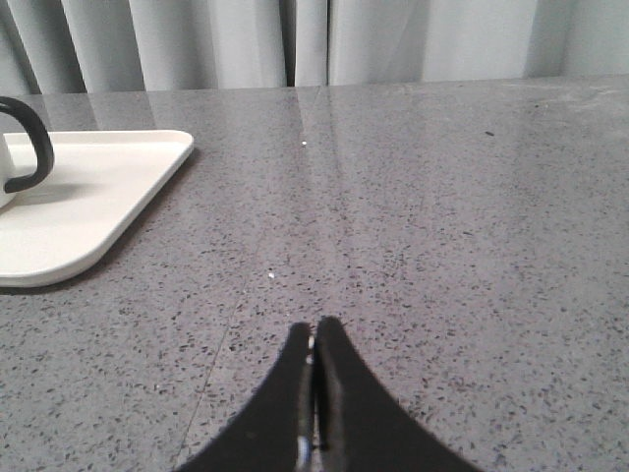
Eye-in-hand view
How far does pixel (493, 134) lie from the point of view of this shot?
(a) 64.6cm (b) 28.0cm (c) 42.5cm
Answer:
(c)
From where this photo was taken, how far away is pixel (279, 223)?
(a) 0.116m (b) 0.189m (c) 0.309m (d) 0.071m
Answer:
(c)
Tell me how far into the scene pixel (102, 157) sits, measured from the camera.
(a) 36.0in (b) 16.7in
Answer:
(b)
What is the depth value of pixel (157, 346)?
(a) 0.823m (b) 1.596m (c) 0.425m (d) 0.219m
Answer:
(d)
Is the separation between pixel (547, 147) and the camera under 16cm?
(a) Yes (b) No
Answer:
(b)
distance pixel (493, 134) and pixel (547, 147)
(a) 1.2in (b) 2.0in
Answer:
(b)
